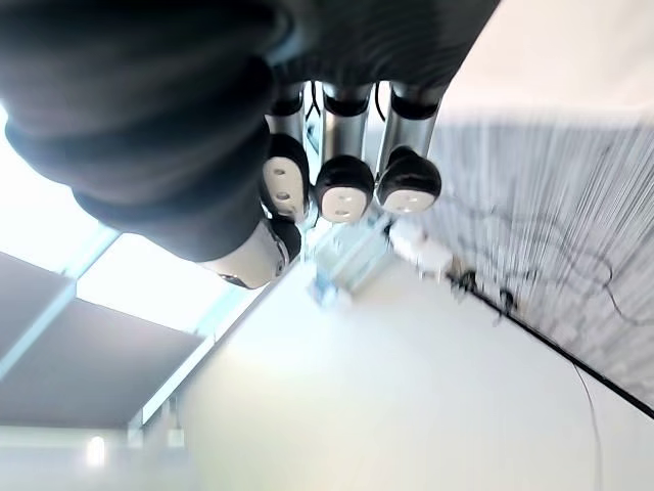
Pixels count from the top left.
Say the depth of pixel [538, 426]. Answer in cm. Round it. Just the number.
139

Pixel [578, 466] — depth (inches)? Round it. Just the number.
51

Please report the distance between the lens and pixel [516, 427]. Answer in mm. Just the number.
1417

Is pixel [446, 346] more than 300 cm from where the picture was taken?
no

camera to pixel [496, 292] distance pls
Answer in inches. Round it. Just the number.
61

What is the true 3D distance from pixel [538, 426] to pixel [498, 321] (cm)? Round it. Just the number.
49

